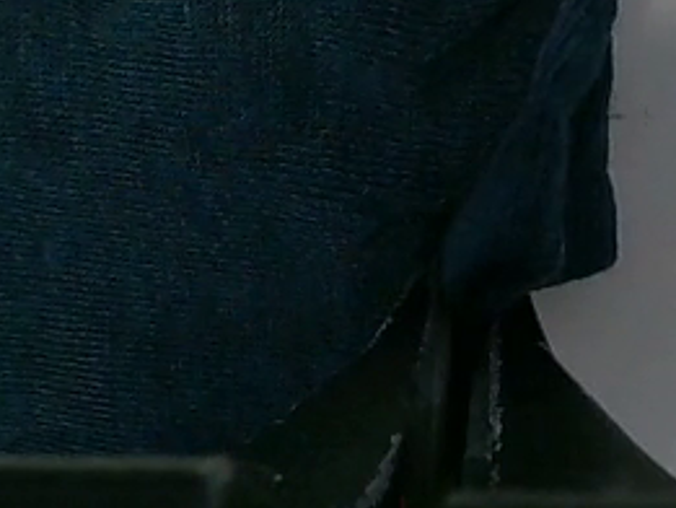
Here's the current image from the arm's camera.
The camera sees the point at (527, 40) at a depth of 132 millimeters.
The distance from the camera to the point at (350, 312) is 151 millimeters.
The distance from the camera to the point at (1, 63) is 147 millimeters.
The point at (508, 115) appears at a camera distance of 134 millimeters.
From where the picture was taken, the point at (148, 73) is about 143 millimeters away.
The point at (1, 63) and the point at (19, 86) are 4 millimeters apart.
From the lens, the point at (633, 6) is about 133 millimeters away.
